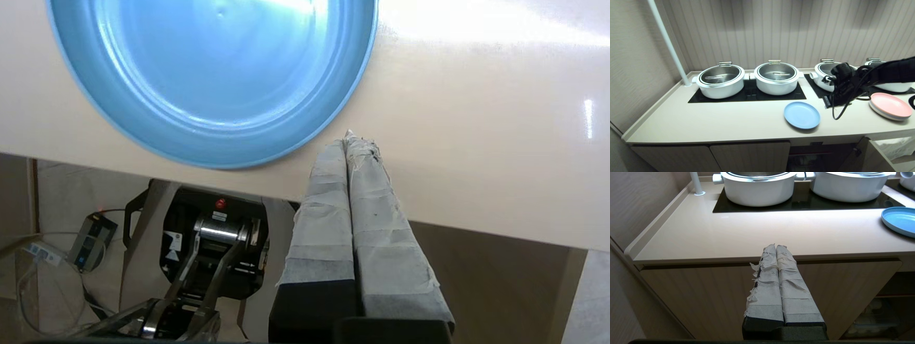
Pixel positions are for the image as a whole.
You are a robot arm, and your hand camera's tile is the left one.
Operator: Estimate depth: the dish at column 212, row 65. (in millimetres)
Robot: 236 millimetres
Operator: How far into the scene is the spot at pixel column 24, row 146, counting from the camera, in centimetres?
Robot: 26.3 centimetres
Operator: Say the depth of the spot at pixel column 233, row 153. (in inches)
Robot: 9.1 inches
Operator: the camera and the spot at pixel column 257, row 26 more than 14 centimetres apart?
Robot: yes
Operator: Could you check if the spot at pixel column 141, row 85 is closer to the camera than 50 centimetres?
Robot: yes
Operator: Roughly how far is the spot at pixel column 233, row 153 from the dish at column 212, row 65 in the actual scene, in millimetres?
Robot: 64 millimetres
